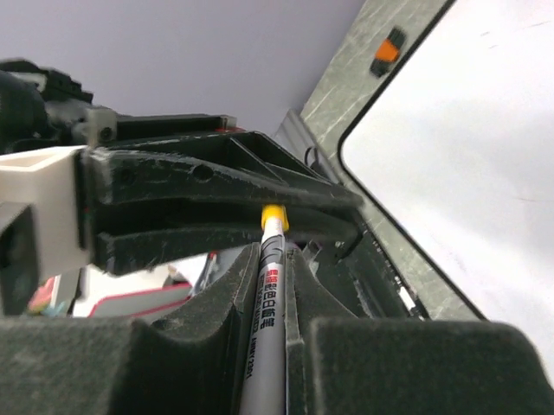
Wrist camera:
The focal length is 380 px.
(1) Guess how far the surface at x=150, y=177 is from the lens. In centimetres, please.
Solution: 16.5 cm.
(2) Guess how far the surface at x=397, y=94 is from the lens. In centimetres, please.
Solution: 29.8 cm.
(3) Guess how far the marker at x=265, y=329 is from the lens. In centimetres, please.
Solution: 9.5 cm.
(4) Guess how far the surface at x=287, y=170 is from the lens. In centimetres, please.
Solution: 20.7 cm.
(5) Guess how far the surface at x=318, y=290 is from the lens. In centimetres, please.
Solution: 9.7 cm.
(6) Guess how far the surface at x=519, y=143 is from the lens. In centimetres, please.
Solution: 25.2 cm.
